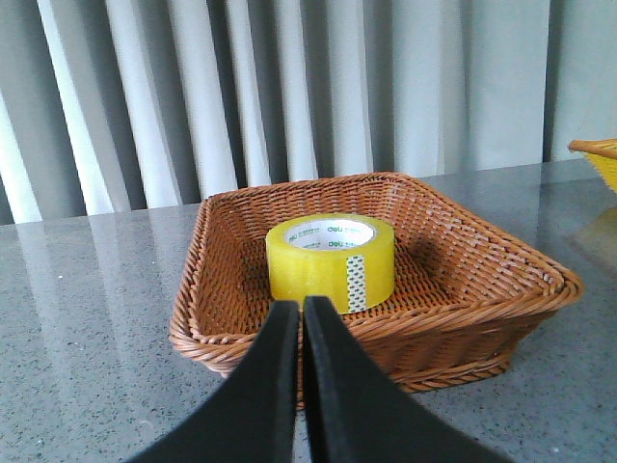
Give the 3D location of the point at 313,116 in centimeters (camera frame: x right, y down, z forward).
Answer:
(0.8, -15.2, 76.9)

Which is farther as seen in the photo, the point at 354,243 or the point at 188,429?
the point at 354,243

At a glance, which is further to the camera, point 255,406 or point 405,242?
point 405,242

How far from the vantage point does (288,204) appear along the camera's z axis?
0.56 metres

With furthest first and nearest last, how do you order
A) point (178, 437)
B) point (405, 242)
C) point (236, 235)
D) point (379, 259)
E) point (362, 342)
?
point (236, 235) → point (405, 242) → point (379, 259) → point (362, 342) → point (178, 437)

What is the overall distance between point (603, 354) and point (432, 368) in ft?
0.41

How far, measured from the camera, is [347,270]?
0.36m

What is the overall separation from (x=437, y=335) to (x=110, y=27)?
0.68 metres

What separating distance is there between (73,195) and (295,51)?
425 millimetres

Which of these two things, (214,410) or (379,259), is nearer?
(214,410)

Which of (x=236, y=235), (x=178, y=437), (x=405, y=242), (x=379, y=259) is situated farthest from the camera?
(x=236, y=235)

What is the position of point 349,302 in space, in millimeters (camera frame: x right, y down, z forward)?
(32, 72, 370)

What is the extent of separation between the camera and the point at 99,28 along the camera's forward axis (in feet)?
2.31

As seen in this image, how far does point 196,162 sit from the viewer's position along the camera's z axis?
2.573 ft

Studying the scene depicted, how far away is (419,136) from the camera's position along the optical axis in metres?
0.78

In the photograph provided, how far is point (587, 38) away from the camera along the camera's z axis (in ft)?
2.42

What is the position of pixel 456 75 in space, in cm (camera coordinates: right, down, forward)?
(23.4, -21.3, 75.5)

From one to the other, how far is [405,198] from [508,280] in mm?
207

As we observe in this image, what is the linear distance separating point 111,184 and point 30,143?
0.13m

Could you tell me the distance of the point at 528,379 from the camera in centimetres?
30.0

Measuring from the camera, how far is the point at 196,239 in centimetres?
40.8

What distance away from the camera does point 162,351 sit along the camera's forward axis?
365 mm

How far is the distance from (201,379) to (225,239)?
0.18 meters
